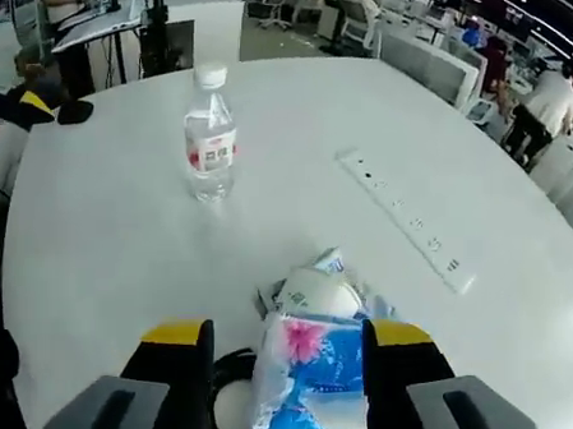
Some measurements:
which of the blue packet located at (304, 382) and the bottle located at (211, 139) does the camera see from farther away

The bottle.

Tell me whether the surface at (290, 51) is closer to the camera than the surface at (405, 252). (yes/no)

No.

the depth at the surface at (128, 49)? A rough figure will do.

Close to 140cm.

